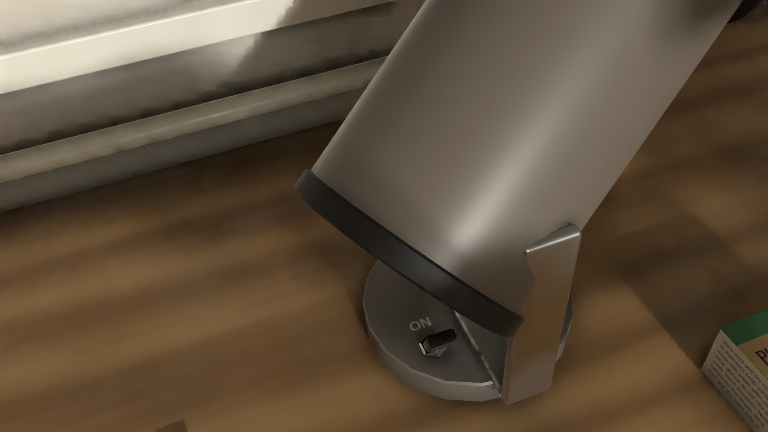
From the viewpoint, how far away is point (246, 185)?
0.447m

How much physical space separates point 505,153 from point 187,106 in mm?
288

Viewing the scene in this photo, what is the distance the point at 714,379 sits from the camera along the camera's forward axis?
317 mm

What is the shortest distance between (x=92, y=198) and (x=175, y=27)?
0.137 meters

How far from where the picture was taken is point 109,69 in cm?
40.9

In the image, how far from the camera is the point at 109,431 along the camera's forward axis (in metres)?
0.323

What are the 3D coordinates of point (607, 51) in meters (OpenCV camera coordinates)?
(0.074, -0.055, 0.220)

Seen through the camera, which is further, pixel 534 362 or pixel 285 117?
pixel 285 117

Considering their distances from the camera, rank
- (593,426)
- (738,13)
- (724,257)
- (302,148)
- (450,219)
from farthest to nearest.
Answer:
(302,148), (724,257), (593,426), (738,13), (450,219)

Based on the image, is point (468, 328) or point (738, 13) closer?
point (738, 13)

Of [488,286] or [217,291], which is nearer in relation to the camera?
[488,286]

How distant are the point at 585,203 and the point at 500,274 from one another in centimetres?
4.2

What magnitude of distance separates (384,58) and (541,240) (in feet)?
0.837

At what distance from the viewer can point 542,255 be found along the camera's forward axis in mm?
234

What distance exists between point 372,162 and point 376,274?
0.141 m

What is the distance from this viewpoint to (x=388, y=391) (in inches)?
12.93

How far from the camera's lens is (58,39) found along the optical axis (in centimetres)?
37.5

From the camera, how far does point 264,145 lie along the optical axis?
0.478 metres

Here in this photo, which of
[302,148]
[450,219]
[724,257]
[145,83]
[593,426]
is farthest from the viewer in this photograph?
[302,148]

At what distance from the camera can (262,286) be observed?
15.06 inches

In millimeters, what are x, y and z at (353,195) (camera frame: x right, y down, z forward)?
(-11, -7, 230)

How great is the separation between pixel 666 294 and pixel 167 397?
26.9 cm

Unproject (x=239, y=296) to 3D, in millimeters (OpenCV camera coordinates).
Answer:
(-83, 46, 378)
